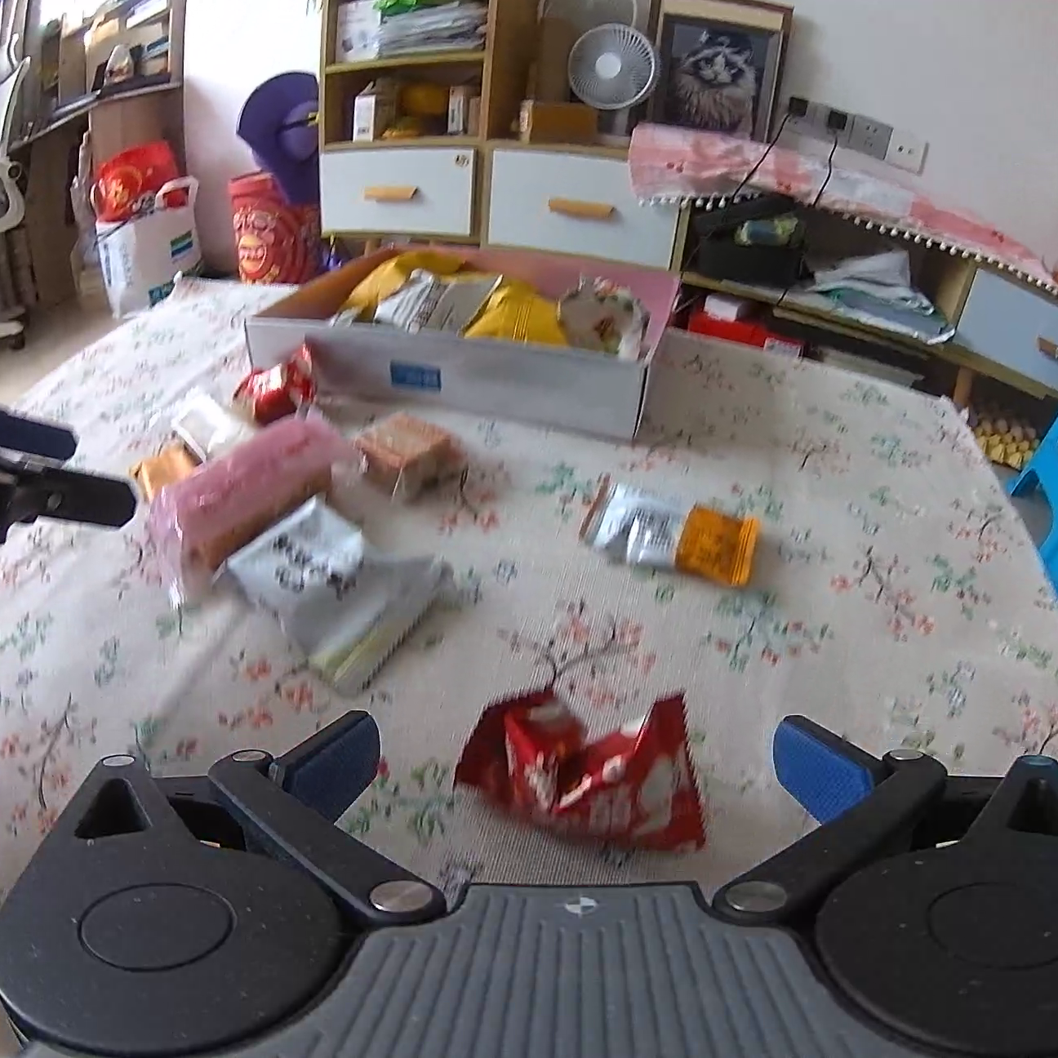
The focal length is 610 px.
Query: Suppose a pointer is wrongly resting on the small red pack located at (587, 772) instead of the biscuit pack located at (404, 446). To fix it, should it slide right or left in the picture?
Result: Left
Query: If the white-and-orange pack located at (673, 532) were exchanged with the biscuit pack located at (404, 446), would the white-and-orange pack located at (673, 532) have to travel rightward in the camera's view?
Result: No
Query: In a depth visualization where nearer surfaces are drawn brighter, which would appear brighter, the small red pack located at (587, 772) or the white-and-orange pack located at (673, 532)?
Result: The small red pack
Query: Rotate this image 180 degrees: would the small red pack located at (587, 772) then appear higher than the white-and-orange pack located at (673, 532)?
Result: Yes
Query: Sorting by position in the frame with the highest in the image listed first, which of the white-and-orange pack located at (673, 532) or the small red pack located at (587, 772) comes first?
Result: The white-and-orange pack
